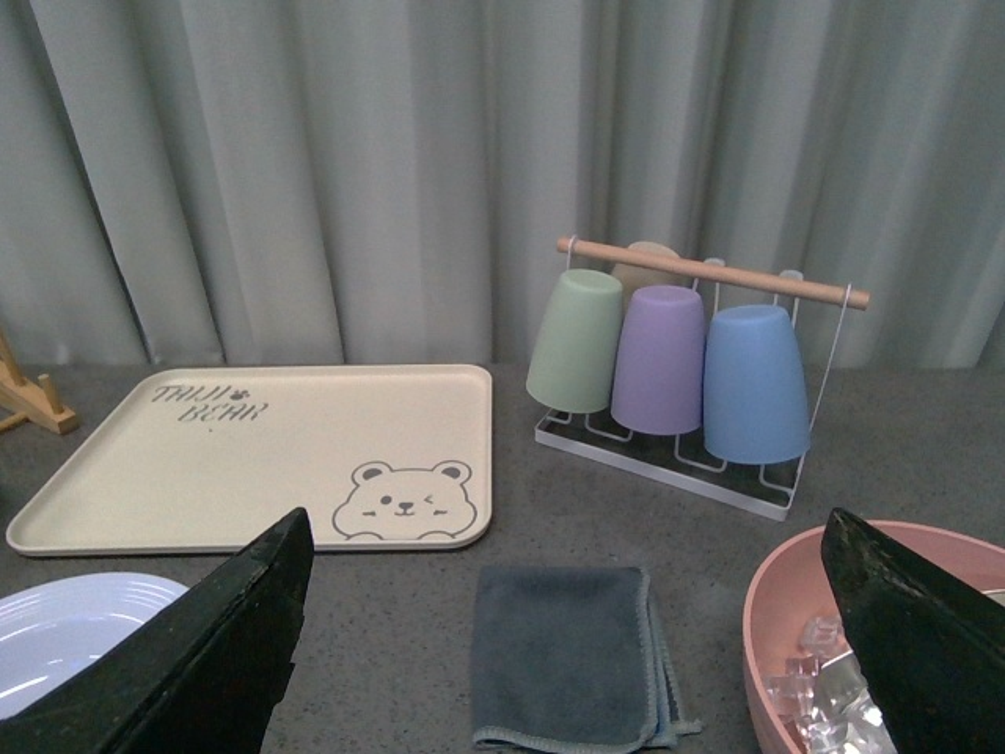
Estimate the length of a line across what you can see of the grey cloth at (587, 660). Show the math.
Real size: about 12.2 cm
Edges: (471, 660), (669, 660)
Size in pixels = 669 - 471 = 198 px
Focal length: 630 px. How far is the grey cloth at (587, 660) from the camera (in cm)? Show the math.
Distance from the camera = focal length * real size / size in pixels = 630 * 12.2 / 198 = 38.8 cm
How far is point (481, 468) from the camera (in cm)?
55.9
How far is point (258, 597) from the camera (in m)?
0.08
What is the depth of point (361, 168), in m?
0.62
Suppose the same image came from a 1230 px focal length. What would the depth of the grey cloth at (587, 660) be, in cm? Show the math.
Distance from the camera = focal length * real size / size in pixels = 1230 * 12.2 / 198 = 75.8 cm
